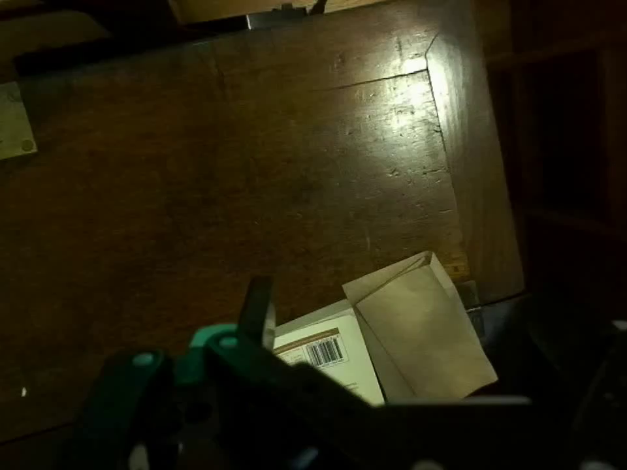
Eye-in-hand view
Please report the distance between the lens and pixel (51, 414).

about 0.483 meters

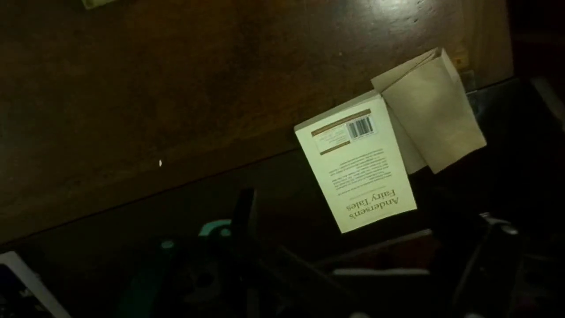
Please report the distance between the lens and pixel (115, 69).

about 0.432 meters

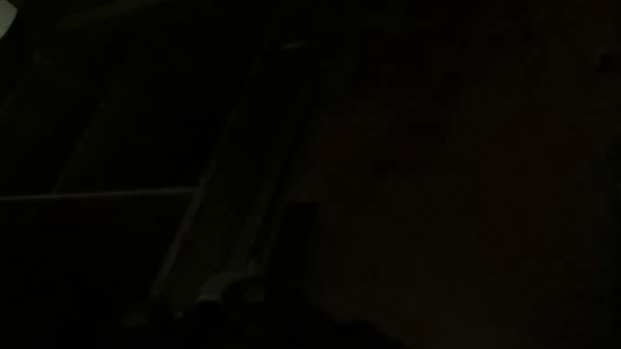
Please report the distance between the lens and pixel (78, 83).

about 0.468 meters

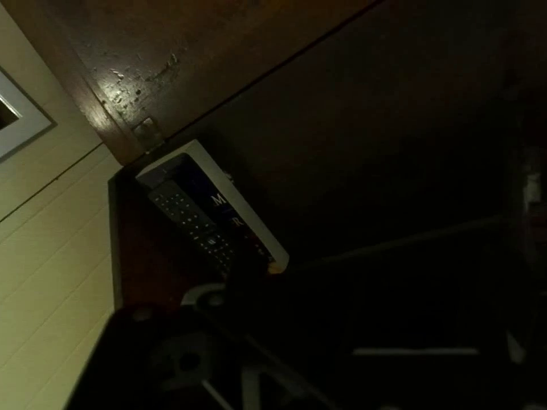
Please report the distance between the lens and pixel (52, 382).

about 0.856 meters

